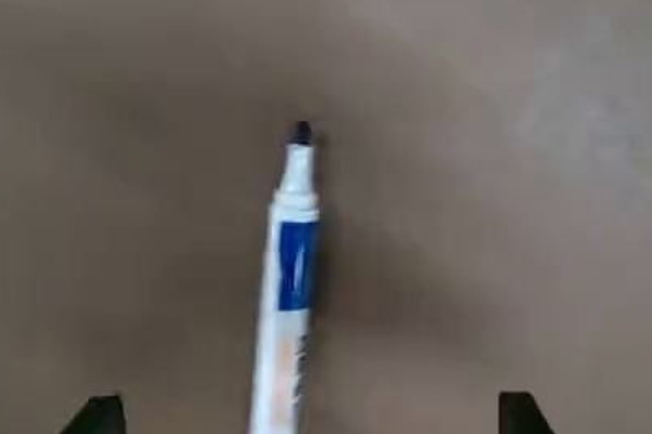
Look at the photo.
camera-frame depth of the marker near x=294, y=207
About 19.4 centimeters.

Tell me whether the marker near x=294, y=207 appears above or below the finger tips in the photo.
Above.

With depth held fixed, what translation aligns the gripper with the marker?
Left 1.0 centimeters / up 4.1 centimeters.

